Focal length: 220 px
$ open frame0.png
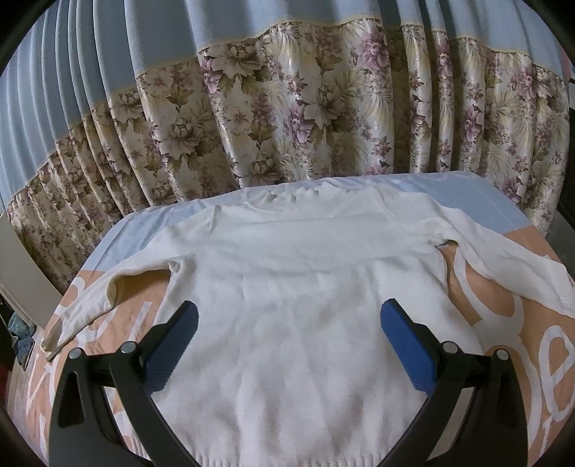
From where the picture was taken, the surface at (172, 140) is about 56.0 centimetres away.
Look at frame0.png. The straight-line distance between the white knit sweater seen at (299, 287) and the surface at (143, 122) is 77.3 centimetres.
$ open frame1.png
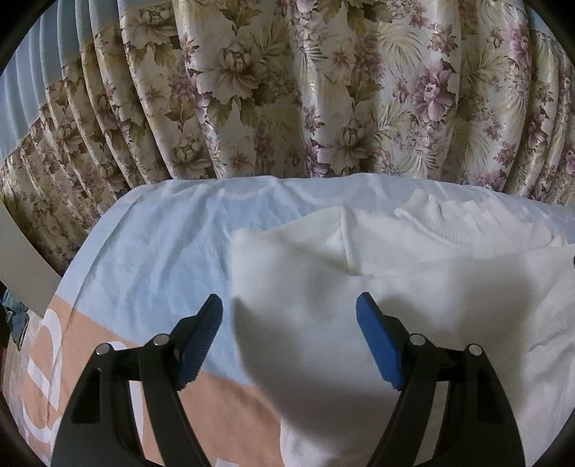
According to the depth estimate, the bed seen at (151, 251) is 21.1 centimetres from the camera.
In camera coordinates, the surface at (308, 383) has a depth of 11.3 centimetres.
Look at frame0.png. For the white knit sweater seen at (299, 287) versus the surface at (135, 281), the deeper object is the surface at (135, 281).
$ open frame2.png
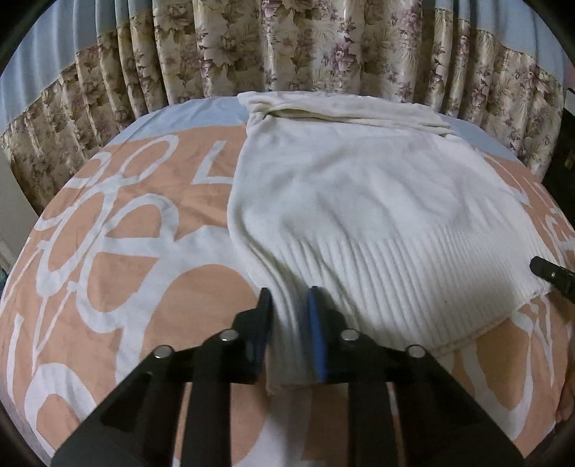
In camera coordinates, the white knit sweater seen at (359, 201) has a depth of 17.2 centimetres.
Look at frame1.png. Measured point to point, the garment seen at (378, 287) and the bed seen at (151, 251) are 22.8 centimetres apart.
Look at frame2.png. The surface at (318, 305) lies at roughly 9.9 centimetres from the camera.
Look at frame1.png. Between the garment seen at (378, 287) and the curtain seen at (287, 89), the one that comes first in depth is the garment.
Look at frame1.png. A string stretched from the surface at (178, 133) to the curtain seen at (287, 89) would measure 28.0 centimetres.
